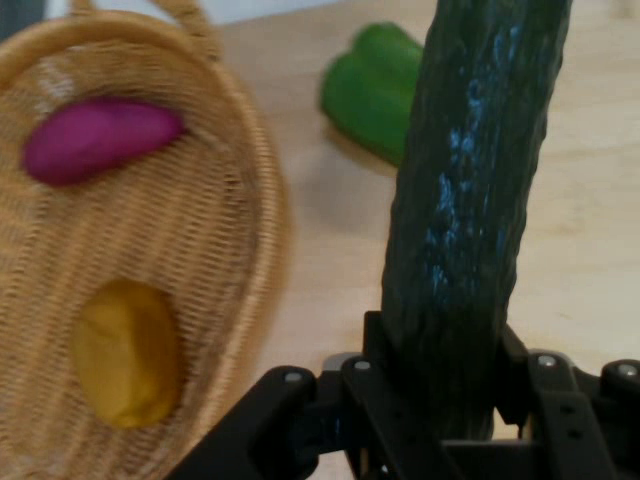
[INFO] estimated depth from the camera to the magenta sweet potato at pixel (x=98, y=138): 38.6 cm
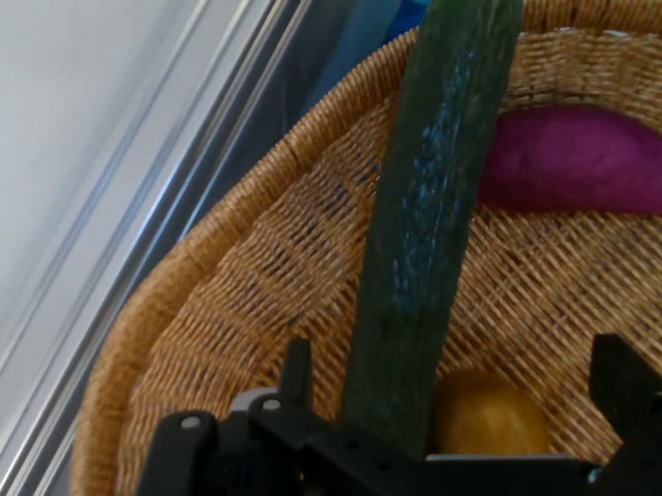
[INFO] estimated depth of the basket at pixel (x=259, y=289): 31.6 cm
